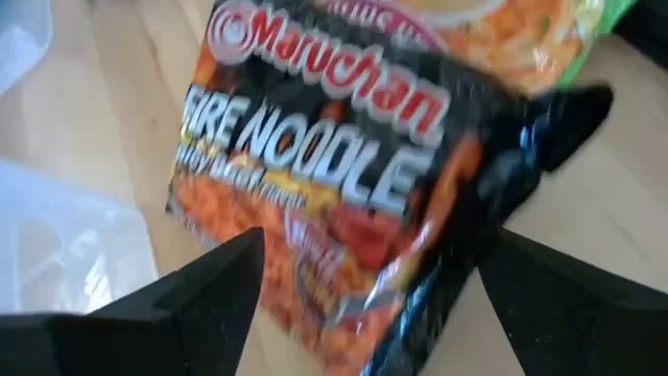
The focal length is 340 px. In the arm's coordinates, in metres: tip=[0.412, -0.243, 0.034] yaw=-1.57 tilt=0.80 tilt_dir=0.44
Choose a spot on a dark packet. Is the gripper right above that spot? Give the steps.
Dark packet: at (334, 188)
Where the gripper would land: (368, 245)
Offset right in the image ≈ -0.006 m
Offset up in the image ≈ 0.016 m
Image right, in the arm's axes = (cos(yaw), sin(yaw)) = (cos(-1.57), sin(-1.57)) = (0.001, -1.000)
Image up, in the arm's axes = (-sin(yaw), cos(yaw)) = (1.000, 0.001)
Move = offset right × image right + offset up × image up = -0.006 × (0.001, -1.000) + 0.016 × (1.000, 0.001) = (0.016, 0.006) m
New position = tip + move = (0.412, -0.243) + (0.016, 0.006) = (0.428, -0.237) m
Distance to move = √(0.016² + 0.006²) = 0.017 m
Lined up (within 0.02 m)? 0.017 < 0.02, so yes
